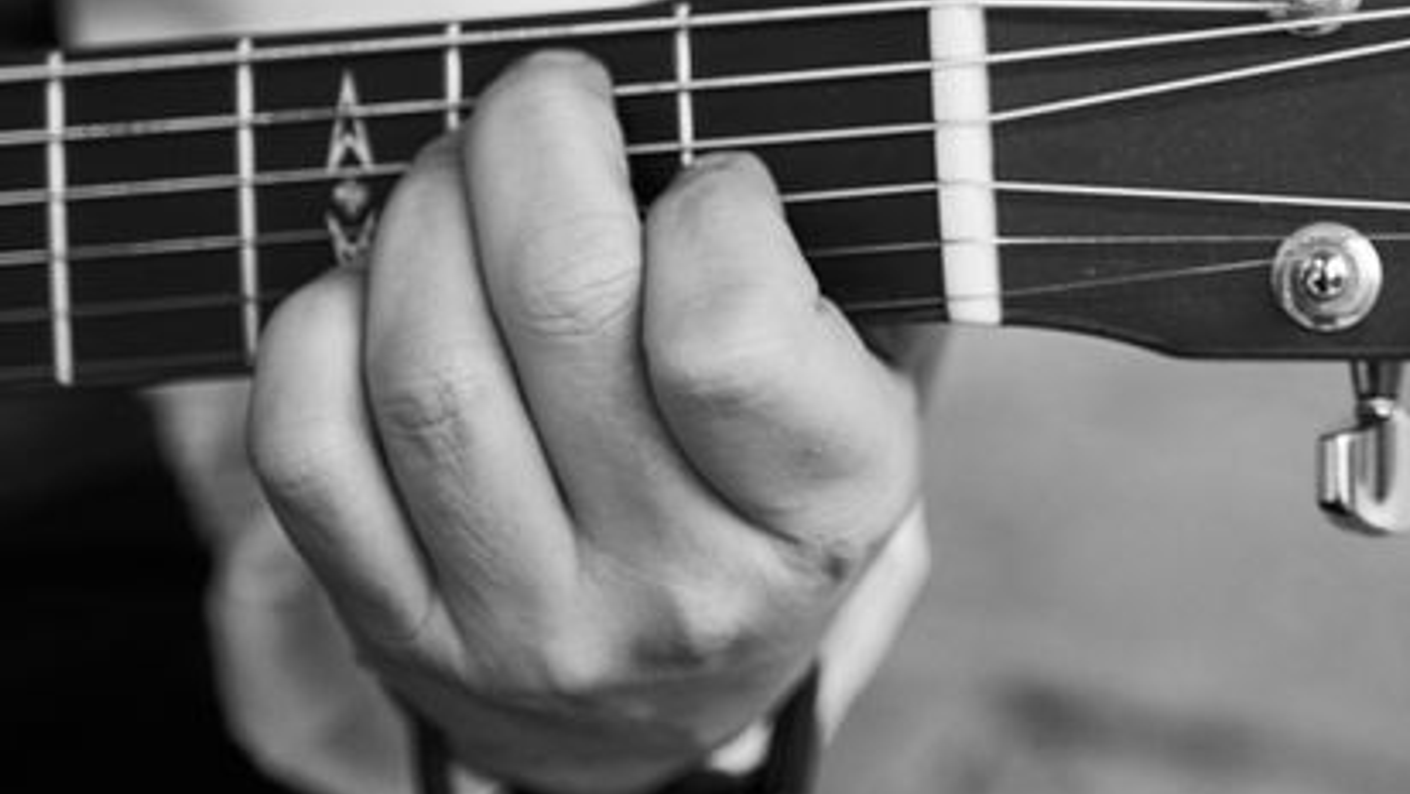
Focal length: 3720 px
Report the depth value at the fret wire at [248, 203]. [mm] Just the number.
518

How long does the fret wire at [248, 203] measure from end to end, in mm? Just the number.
44

